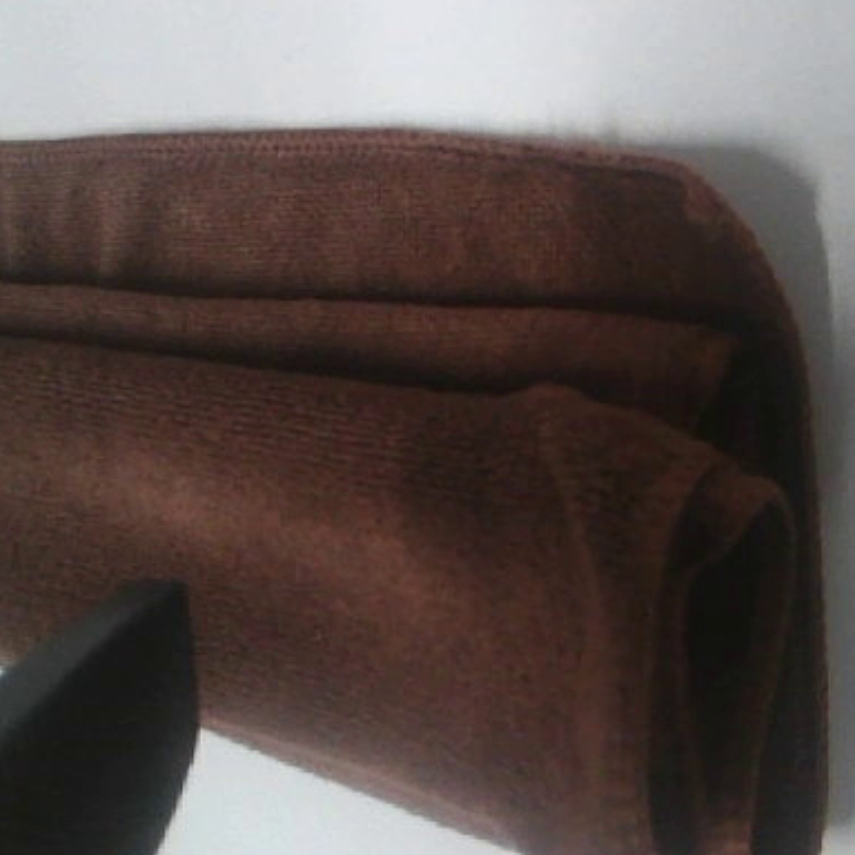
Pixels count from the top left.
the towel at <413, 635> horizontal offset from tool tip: 1.9 centimetres to the left
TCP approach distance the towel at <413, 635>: 1.7 centimetres
